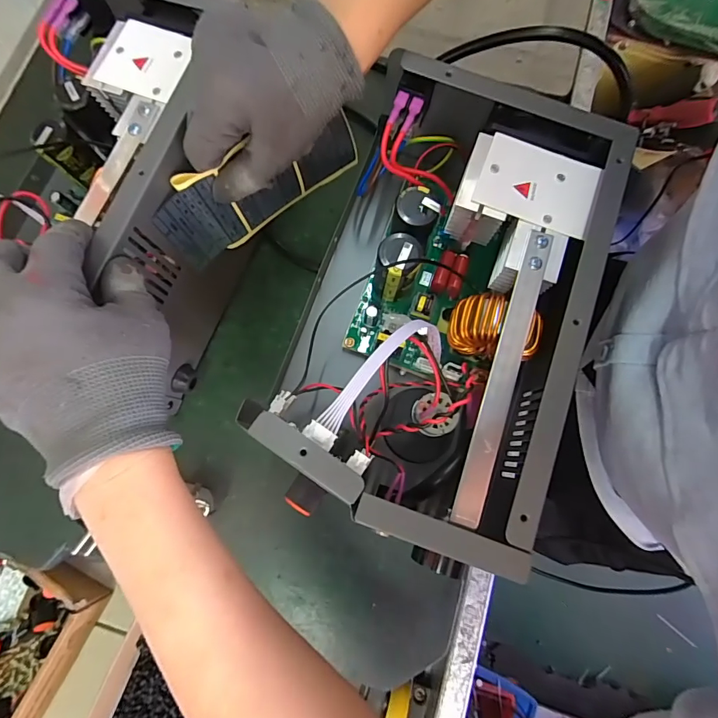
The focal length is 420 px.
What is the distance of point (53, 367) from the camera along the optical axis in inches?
7.32

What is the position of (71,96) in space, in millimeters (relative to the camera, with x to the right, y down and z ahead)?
(-208, -190, 303)

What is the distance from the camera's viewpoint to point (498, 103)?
263 mm

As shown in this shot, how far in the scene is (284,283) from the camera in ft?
1.325

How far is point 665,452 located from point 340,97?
0.928ft

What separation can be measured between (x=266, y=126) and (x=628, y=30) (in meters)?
0.514

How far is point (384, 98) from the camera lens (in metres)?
0.423

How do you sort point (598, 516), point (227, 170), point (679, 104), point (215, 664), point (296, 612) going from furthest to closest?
point (679, 104) > point (598, 516) > point (296, 612) > point (227, 170) > point (215, 664)

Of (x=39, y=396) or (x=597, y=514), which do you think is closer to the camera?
(x=39, y=396)

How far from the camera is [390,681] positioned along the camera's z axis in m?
0.330

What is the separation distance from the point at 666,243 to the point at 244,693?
343 millimetres

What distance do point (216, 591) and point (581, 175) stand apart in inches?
12.15

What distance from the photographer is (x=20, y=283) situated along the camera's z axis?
0.188 metres

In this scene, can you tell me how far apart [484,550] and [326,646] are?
0.209m

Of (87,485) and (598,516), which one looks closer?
(87,485)

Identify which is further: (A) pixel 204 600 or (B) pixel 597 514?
(B) pixel 597 514

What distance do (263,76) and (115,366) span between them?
0.557 ft

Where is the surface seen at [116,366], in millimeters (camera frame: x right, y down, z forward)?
(-115, 4, 197)

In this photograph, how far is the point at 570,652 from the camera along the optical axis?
102.3 cm

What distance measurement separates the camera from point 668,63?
49.9cm

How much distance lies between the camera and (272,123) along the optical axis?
23.7cm

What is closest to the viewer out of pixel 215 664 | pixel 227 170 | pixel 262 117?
pixel 215 664

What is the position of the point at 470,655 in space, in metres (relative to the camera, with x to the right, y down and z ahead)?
(0.090, 0.239, 0.336)
